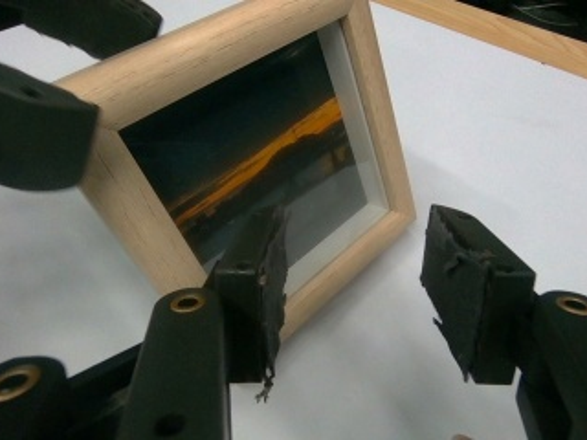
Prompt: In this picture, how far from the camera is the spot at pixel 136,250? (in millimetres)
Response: ~120 mm.

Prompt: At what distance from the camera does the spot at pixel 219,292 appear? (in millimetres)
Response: ~75 mm.

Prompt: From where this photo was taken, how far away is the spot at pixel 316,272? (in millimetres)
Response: ~168 mm.

